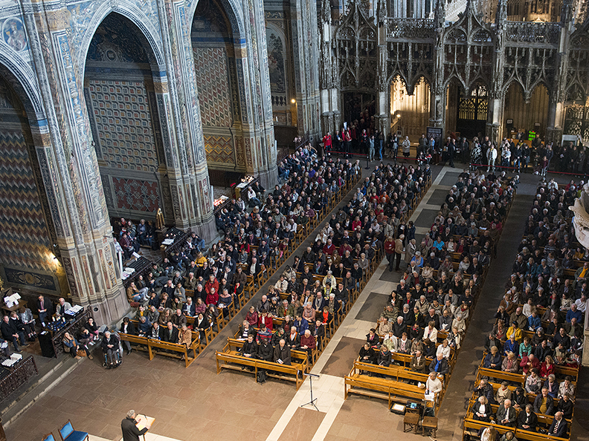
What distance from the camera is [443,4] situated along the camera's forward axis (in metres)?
30.8

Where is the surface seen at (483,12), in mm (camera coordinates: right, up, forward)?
(13099, 14421, 45149)

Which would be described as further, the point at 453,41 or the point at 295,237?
the point at 453,41

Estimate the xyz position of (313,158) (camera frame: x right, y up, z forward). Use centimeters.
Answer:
(92, 293, 3128)

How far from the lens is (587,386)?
1639 centimetres

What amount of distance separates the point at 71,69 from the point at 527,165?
21.3 meters

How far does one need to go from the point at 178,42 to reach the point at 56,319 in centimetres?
1015

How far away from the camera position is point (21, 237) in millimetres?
21211

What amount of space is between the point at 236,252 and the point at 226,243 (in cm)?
58

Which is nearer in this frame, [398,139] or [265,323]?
[265,323]

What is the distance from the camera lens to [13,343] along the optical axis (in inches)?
785

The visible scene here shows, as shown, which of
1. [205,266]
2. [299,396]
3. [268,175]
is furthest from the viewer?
[268,175]

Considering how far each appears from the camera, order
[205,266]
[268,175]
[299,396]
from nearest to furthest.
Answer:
[299,396], [205,266], [268,175]

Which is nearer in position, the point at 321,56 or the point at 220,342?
the point at 220,342

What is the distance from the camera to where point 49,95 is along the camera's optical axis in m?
18.7

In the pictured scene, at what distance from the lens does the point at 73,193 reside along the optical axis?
64.7 feet

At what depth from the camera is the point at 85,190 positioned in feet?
65.3

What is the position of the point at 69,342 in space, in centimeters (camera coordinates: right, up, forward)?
(-652, -357, 1952)

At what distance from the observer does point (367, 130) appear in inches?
1383

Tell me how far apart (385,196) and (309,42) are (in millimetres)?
11003

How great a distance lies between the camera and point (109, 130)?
25.4 meters

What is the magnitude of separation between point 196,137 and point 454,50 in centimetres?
1430

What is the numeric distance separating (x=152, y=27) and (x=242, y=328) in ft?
34.9
